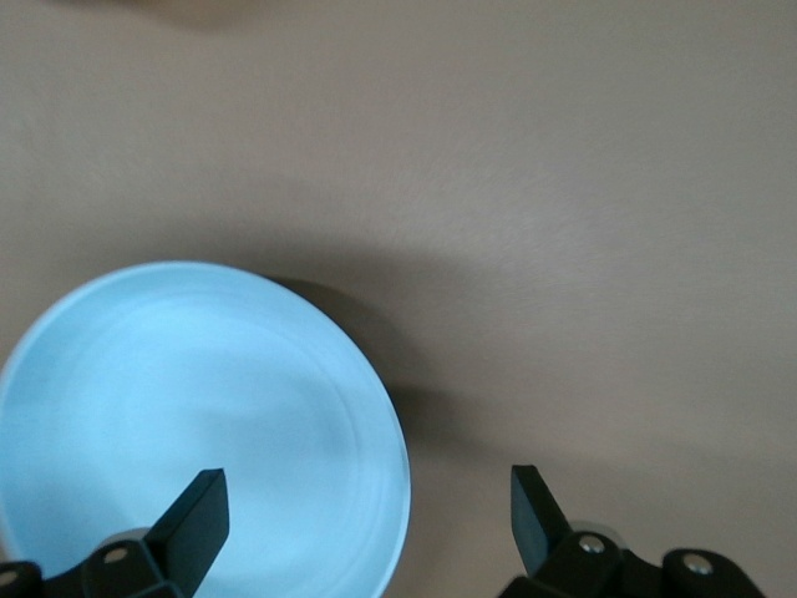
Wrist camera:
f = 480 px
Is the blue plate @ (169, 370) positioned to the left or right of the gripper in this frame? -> left
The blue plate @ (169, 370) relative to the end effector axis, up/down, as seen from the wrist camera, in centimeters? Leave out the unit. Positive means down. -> -1.5
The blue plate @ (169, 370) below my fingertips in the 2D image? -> no
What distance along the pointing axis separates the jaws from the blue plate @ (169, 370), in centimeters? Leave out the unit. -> 8.1
